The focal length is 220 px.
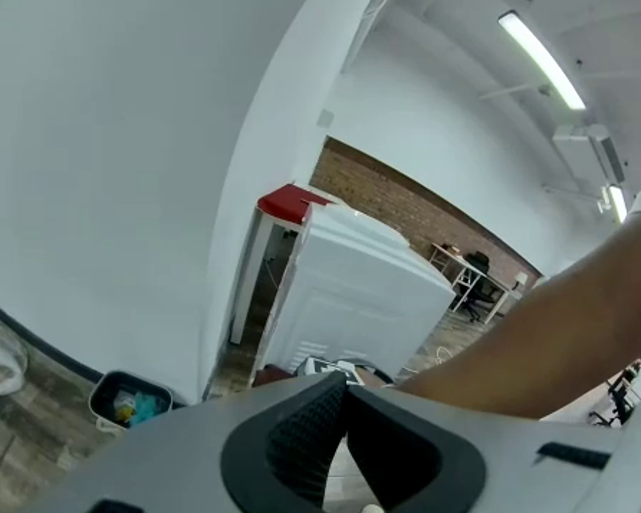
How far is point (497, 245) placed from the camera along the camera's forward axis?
3074mm

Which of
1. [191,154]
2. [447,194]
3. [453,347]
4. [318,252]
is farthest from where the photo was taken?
[447,194]

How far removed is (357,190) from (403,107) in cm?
121.2

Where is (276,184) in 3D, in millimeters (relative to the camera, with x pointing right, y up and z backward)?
(-231, 378, -1127)

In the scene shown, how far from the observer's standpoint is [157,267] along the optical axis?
423 mm

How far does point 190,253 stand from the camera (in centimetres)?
41.7

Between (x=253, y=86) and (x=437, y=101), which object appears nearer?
(x=253, y=86)

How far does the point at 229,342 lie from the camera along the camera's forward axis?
1.04 metres

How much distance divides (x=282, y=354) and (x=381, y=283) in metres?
0.21

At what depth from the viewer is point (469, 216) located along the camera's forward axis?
2894mm

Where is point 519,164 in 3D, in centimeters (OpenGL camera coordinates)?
(304.5, 155.3, -250.4)

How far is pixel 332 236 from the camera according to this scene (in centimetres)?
29.6

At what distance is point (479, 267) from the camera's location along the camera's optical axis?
2920 mm

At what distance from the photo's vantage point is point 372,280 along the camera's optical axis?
30.7 cm

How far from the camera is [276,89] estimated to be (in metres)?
0.42

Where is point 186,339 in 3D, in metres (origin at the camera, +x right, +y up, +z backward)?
(-0.355, -0.208, -0.499)

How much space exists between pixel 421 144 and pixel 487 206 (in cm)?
145.5

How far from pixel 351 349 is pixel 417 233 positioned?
3.05 metres

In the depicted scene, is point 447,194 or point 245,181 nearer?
point 245,181

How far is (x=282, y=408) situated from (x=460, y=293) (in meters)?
3.51

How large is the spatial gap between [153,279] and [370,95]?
286.6cm

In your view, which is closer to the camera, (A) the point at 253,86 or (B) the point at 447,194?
(A) the point at 253,86

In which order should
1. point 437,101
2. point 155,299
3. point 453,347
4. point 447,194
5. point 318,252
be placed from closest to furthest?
point 318,252 → point 155,299 → point 453,347 → point 437,101 → point 447,194
